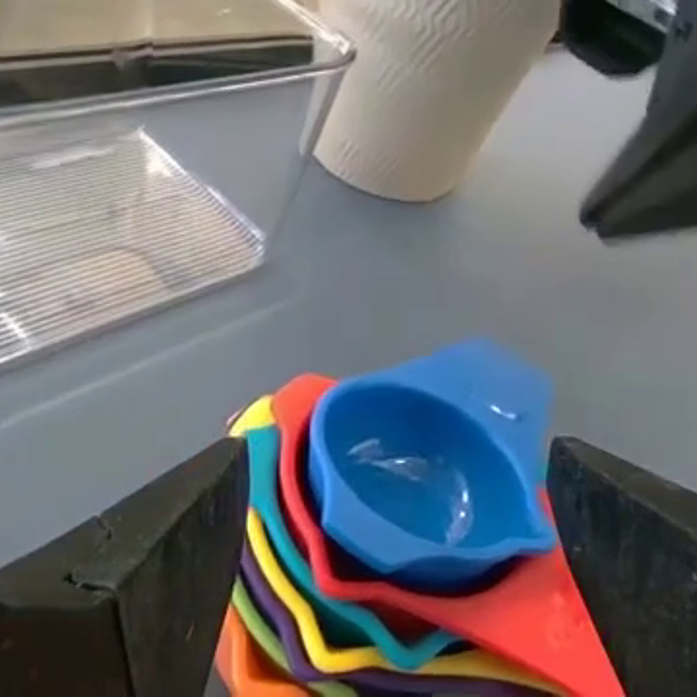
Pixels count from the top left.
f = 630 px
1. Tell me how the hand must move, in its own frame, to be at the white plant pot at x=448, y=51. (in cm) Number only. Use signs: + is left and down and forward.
[-3.3, -8.6, +19.4]
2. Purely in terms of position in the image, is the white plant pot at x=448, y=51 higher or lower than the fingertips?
higher
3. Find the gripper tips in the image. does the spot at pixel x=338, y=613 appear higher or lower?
lower
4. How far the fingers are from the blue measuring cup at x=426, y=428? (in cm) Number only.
4.4
